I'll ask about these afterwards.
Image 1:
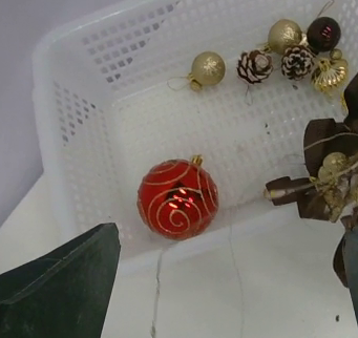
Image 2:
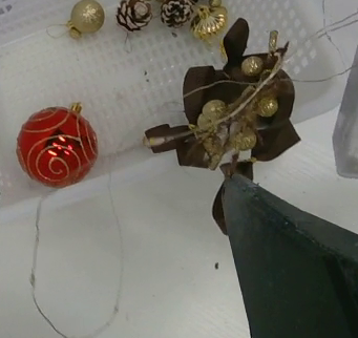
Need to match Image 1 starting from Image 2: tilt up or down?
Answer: up
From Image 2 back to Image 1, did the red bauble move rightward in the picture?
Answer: yes
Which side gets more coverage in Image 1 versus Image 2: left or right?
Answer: left
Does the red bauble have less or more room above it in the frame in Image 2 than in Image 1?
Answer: less
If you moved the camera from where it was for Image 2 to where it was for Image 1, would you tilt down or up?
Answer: up
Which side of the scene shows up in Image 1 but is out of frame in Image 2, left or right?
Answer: left
